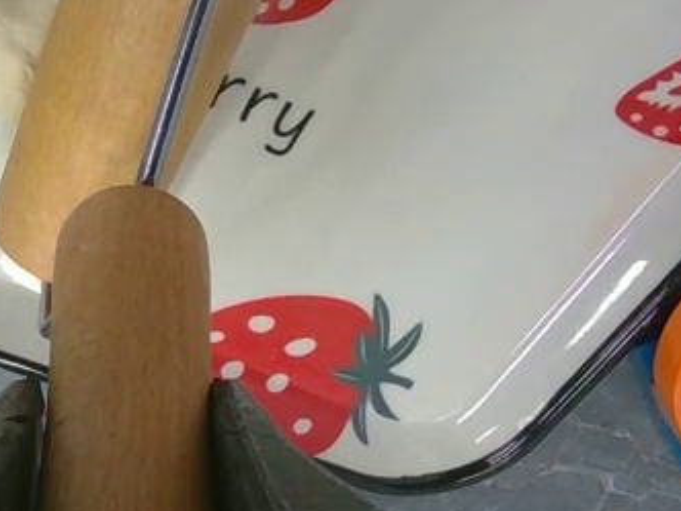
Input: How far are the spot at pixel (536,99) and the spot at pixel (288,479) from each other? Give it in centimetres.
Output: 18.6
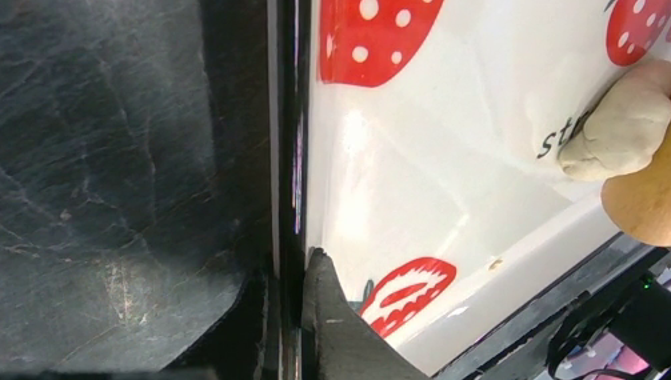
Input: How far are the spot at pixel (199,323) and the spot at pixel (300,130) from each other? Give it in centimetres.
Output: 6.2
